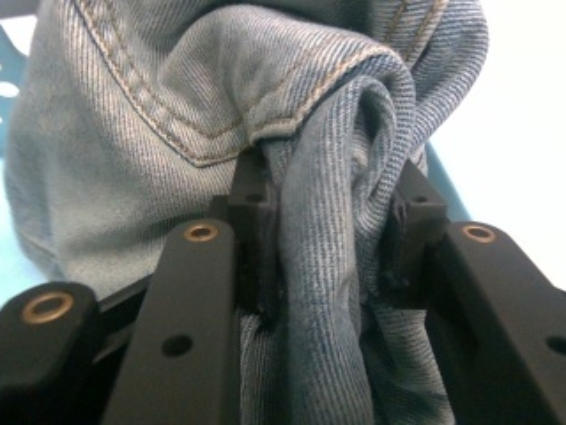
Give me the depth of the spot at pixel column 303, row 61. (Unit: m) No need to be exact. Answer: 0.08
Tell me how far into the scene the denim at pixel column 335, row 231 sits, measured from the camera. (Unit: m) No need to be exact. Answer: 0.08
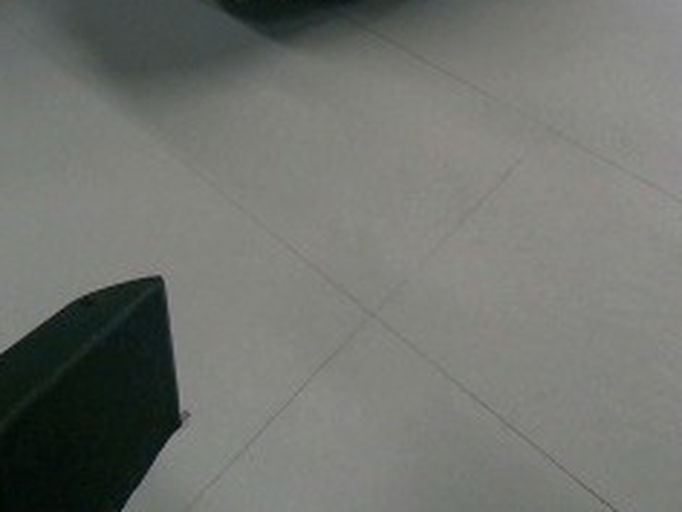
Give me the depth of the spot at pixel column 521, row 201. (Unit: m) No need to be exact. Answer: 0.21
Tell me how far into the scene the spot at pixel column 96, row 65 sits, measured from the camera. (Unit: m) No need to be exact. Answer: 0.29
